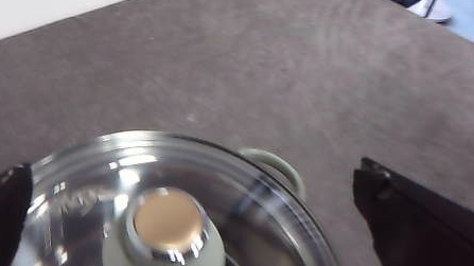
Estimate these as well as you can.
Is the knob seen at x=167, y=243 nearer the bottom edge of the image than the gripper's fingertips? yes
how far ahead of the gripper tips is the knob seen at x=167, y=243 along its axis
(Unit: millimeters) 103 millimeters
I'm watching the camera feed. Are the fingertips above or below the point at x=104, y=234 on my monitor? above
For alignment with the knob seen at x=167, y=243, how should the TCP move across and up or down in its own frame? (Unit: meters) 0.016 meters left, 0.107 meters down
